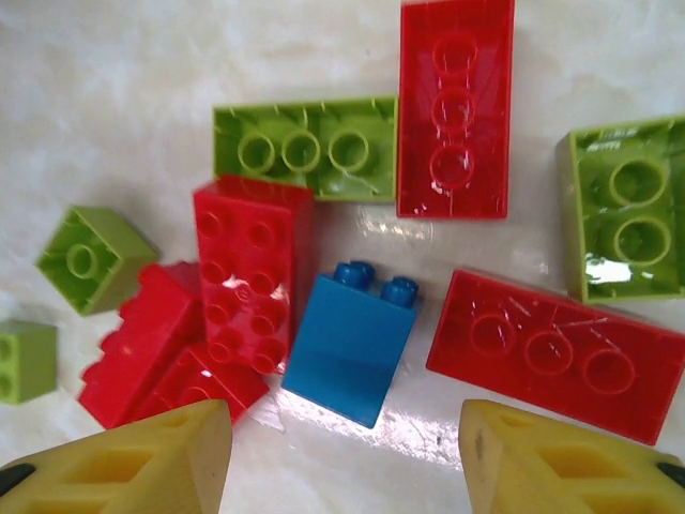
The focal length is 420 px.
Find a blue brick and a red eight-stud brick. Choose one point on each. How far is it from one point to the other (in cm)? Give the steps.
Blue brick: at (348, 348), depth ≈ 12.6 cm
Red eight-stud brick: at (252, 284), depth ≈ 13.0 cm
Offset in the image plane ≈ 3.5 cm
Depth offset = 13.0 - 12.6 = 0.4 cm
Total distance = √(offset in the image plane² + depth offset²) = √(3.5² + 0.4²) = 3.5 cm
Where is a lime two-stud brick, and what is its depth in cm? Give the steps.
Pixel: (626, 209)
Opposite edges: (622, 123), (622, 299)
Apparent size = 299 - 123 = 176 px
Actual size ≈ 4.6 cm
Distance from the camera = focal length × actual size / apparent size = 420 × 4.6 / 176 = 11.0 cm
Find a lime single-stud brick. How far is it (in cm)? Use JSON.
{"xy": [86, 257], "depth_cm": 16.7}
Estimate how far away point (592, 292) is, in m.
0.117
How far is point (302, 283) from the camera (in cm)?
14.2
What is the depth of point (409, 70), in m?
0.125
